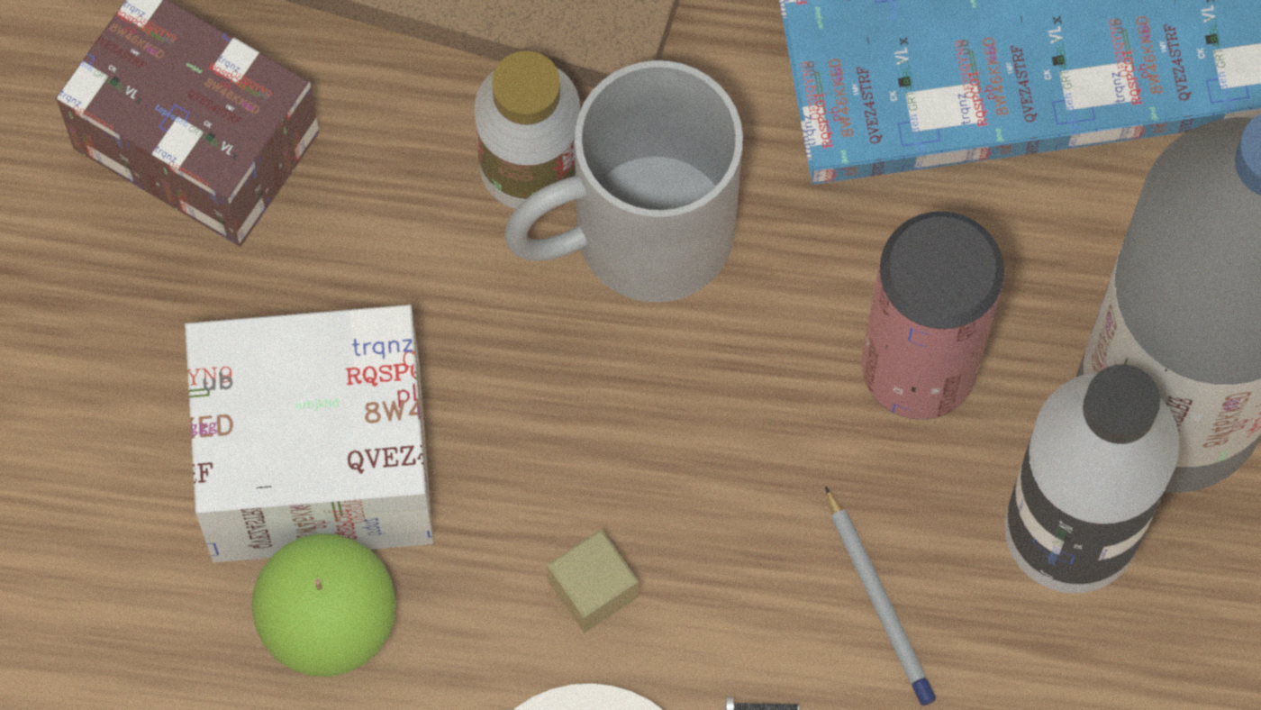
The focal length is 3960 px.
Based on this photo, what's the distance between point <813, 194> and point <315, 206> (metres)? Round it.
About 0.2 metres apart.
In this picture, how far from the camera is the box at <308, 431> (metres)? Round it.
Estimated at 1.7 metres.
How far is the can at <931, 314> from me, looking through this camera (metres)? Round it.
Roughly 1.7 metres from the viewpoint.
